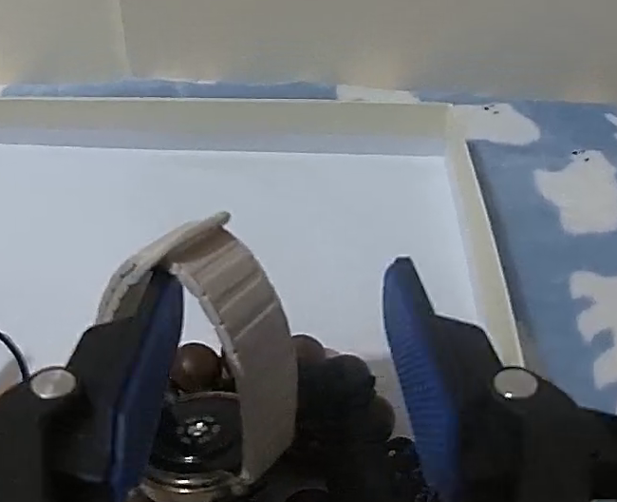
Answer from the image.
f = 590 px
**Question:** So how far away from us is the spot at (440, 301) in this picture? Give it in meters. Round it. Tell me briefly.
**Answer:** The spot at (440, 301) sits about 0.25 meters away.

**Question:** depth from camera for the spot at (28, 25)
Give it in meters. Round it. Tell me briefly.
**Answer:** The depth is 0.38 meters.

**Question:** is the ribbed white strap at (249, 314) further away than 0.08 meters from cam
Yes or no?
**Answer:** Yes.

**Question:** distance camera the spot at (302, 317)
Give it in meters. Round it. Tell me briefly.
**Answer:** 0.24 meters, roughly.

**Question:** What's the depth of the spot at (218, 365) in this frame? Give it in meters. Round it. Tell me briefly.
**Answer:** Maybe 0.21 meters.

